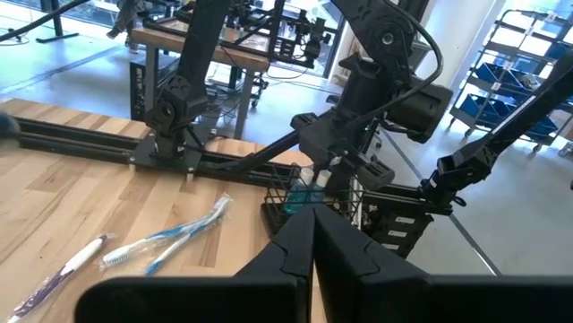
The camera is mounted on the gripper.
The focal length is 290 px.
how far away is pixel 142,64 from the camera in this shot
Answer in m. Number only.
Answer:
2.200
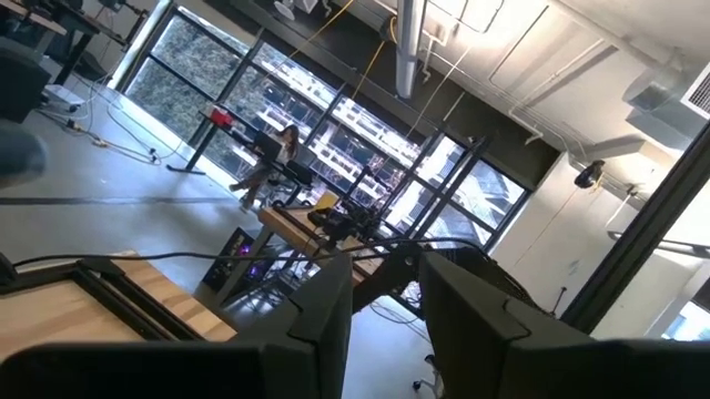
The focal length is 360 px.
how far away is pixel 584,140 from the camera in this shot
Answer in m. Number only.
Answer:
4.023
